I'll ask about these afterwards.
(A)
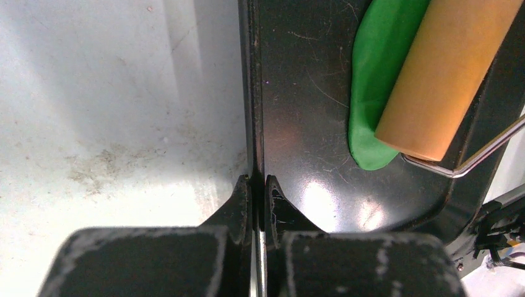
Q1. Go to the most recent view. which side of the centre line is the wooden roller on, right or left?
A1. right

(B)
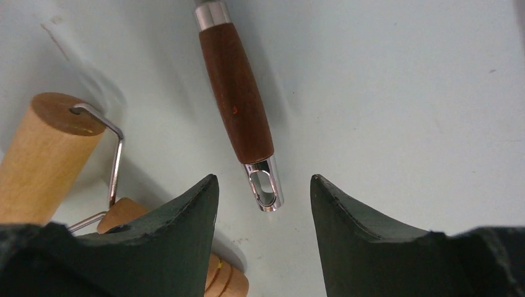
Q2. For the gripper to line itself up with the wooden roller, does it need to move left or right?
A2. left

